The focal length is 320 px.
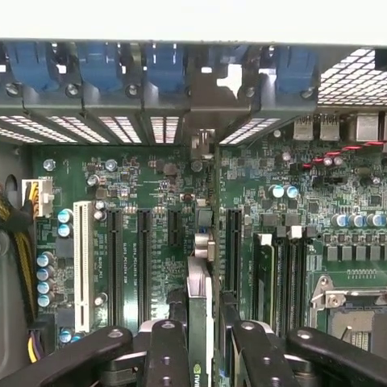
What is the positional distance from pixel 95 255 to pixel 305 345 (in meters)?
0.157

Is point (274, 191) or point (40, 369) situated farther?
point (274, 191)

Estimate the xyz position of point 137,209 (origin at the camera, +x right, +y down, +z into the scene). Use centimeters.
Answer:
(-3.9, 1.1, 21.6)

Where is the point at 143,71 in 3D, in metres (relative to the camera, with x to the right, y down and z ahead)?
(-0.016, -0.040, 0.105)

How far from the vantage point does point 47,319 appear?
0.207 m

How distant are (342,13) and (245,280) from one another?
7.23 inches

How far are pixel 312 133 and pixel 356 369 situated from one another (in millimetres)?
157

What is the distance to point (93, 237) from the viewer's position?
21.3cm

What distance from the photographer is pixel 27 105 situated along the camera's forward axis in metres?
0.106

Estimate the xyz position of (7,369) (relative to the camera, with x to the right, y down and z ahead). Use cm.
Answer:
(-11.4, 10.8, 18.6)

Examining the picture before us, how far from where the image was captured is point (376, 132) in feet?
0.659

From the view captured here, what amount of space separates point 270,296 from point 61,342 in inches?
5.64

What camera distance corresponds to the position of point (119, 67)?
9.9 cm

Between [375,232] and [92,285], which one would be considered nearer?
[92,285]

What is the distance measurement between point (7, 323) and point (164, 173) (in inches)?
5.35

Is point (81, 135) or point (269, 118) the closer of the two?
point (269, 118)

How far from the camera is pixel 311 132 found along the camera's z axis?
0.689 feet

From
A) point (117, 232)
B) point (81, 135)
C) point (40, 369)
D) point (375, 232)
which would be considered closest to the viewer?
point (40, 369)

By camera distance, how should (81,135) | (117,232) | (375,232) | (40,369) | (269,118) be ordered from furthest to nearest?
(375,232) → (117,232) → (81,135) → (269,118) → (40,369)

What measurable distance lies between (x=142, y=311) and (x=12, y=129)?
14.2 centimetres

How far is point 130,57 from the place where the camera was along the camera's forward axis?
102 mm

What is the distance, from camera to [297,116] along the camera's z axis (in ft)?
0.407

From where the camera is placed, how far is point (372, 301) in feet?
0.761
